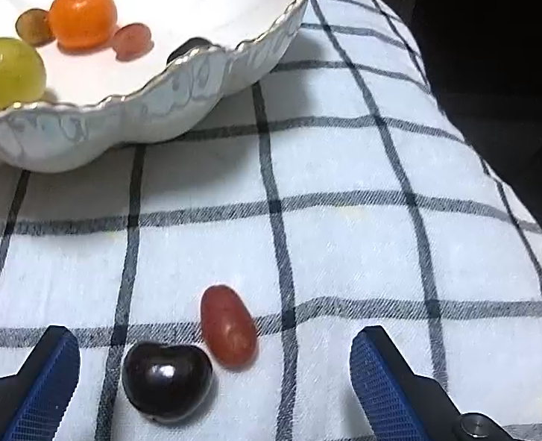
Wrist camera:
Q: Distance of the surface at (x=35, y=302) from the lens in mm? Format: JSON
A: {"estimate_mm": 162}
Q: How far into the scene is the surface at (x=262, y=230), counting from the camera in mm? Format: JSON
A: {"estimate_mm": 191}
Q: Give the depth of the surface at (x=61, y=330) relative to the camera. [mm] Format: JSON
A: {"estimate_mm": 108}
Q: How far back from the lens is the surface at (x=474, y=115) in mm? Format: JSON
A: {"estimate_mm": 635}
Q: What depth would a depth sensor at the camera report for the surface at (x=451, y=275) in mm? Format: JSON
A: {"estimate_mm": 180}
